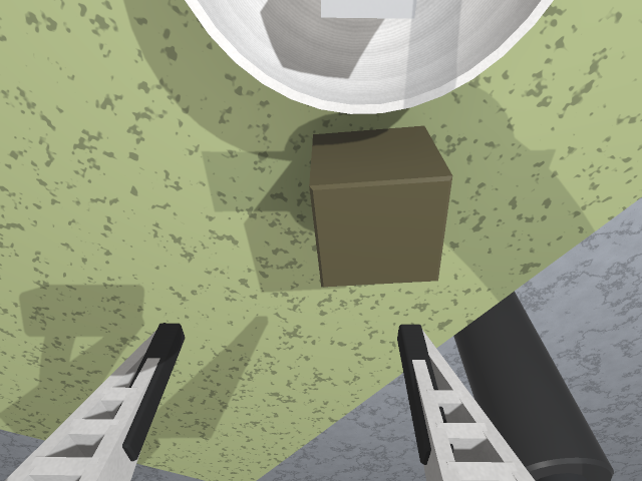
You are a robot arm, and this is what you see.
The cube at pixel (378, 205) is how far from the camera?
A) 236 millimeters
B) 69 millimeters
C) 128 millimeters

C) 128 millimeters

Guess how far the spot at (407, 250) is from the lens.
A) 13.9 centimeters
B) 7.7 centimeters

A) 13.9 centimeters

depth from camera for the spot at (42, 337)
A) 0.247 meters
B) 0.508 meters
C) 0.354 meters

A) 0.247 meters

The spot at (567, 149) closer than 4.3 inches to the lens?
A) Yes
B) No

B) No

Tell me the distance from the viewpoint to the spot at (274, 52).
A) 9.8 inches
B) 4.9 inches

B) 4.9 inches

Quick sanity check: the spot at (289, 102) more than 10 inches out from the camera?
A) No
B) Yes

A) No

